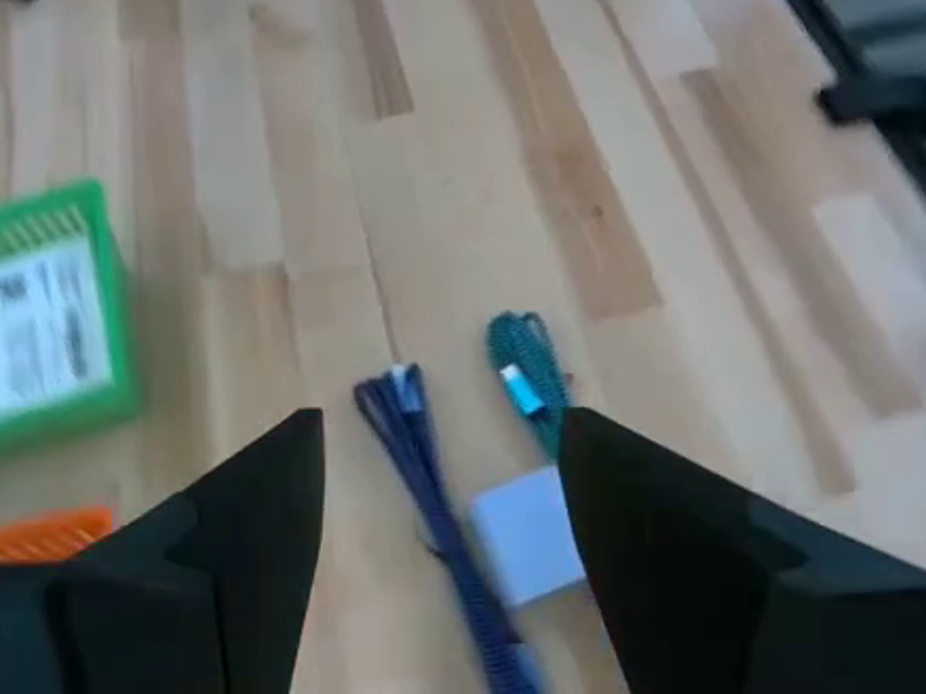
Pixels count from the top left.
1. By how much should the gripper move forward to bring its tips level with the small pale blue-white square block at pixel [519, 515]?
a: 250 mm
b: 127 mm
b
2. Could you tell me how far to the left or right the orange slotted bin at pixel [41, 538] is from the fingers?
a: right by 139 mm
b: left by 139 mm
b
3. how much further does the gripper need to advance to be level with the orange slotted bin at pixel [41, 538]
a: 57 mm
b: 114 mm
b
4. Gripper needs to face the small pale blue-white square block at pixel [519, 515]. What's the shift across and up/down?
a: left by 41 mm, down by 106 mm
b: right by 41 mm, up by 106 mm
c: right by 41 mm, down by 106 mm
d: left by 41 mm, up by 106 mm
c
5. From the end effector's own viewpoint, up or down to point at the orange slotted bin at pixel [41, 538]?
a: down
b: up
a
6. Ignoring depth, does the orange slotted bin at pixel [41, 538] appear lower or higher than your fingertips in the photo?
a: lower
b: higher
a
